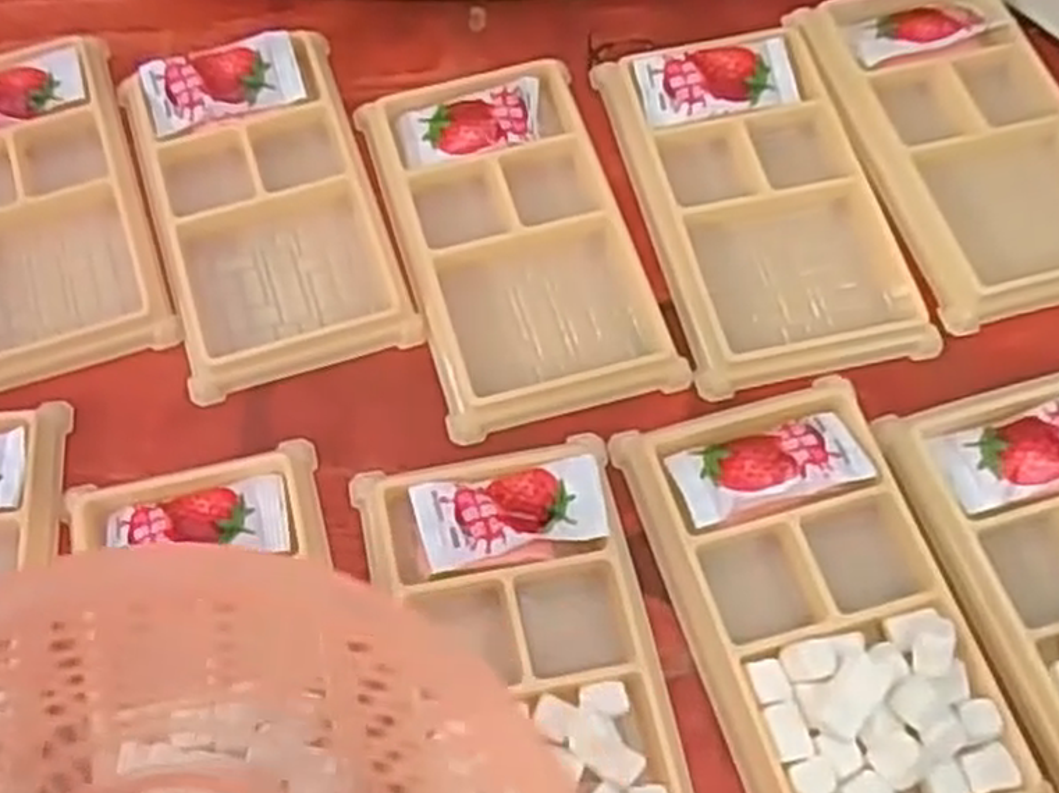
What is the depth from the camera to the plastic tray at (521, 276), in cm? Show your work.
Edge pixels: (468, 76), (569, 413)
True size across the line of sight ≈ 12.1 cm
Size in pixels = √((569 - 468)² + (413 - 76)²) = 352 px
Focal length ≈ 1020 px
Distance from the camera = focal length · true size / size in pixels = 1020 · 12.1 / 352 = 35.1 cm
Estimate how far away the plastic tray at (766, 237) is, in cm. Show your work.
Edge pixels: (709, 39), (822, 373)
True size across the line of sight ≈ 12.1 cm
Size in pixels = √((822 - 709)² + (373 - 39)²) = 353 px
Distance from the camera = focal length · true size / size in pixels = 1020 · 12.1 / 353 = 35.0 cm
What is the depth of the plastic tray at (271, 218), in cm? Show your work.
Edge pixels: (217, 48), (309, 372)
True size across the line of sight ≈ 11.8 cm
Size in pixels = √((309 - 217)² + (372 - 48)²) = 337 px
Distance from the camera = focal length · true size / size in pixels = 1020 · 11.8 / 337 = 35.7 cm
